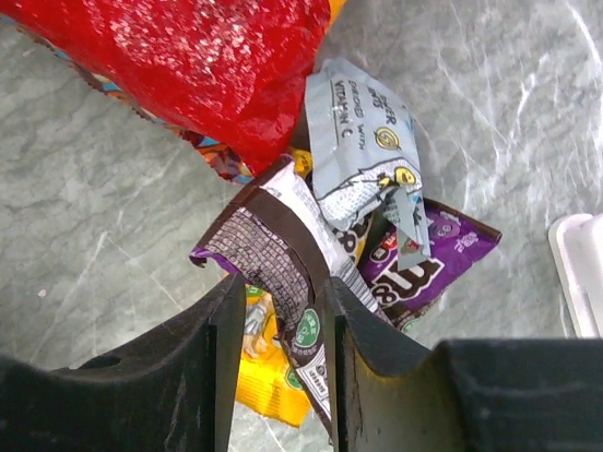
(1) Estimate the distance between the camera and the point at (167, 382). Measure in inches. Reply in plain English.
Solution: Looks like 2.7 in.
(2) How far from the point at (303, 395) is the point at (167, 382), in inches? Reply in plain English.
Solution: They're about 5.1 in apart.
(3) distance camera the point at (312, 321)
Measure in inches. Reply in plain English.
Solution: About 6.8 in.
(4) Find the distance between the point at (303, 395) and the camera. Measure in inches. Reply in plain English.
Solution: Approximately 7.3 in.
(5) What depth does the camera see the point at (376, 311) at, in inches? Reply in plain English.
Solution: The depth is 8.0 in.
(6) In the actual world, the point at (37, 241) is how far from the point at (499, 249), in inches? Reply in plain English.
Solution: 10.4 in
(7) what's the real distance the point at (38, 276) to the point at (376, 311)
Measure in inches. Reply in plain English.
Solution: I'd say 7.0 in.
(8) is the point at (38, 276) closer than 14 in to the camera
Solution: Yes
